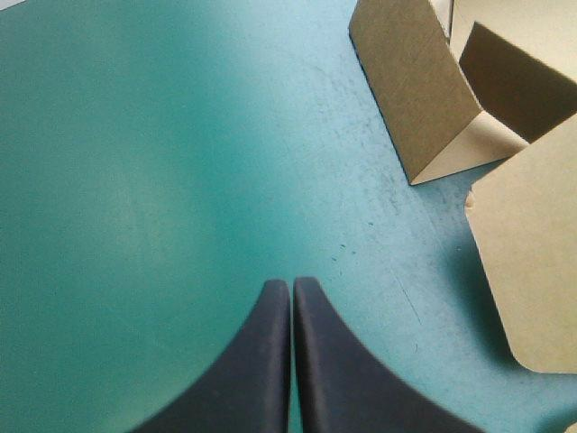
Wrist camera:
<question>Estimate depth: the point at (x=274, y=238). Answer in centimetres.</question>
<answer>38.7 cm</answer>
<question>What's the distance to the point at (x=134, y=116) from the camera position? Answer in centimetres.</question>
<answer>46.4 cm</answer>
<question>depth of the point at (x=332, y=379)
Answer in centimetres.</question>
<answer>7.2 cm</answer>
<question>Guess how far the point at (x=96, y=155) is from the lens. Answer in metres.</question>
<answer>0.455 m</answer>
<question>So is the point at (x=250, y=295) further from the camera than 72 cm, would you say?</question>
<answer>no</answer>
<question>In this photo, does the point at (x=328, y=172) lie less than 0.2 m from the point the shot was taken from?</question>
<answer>no</answer>
